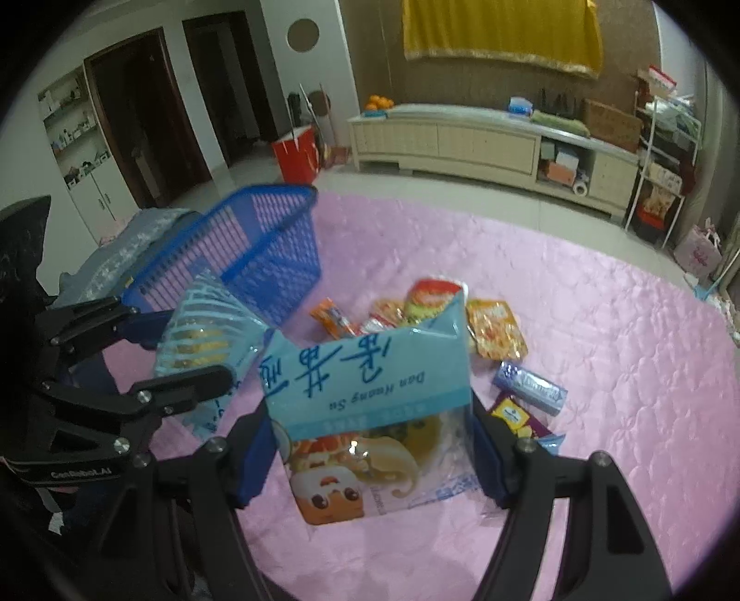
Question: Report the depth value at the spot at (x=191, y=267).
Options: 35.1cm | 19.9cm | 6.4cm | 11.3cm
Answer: 35.1cm

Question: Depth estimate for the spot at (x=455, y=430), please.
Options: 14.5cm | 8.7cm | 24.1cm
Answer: 8.7cm

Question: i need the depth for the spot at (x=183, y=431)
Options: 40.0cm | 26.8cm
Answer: 26.8cm

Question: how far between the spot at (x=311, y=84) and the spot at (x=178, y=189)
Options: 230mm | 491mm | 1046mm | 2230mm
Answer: 2230mm

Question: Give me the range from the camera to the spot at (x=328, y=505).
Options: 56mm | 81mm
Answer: 81mm

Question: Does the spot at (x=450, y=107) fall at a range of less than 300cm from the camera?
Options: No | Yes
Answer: Yes

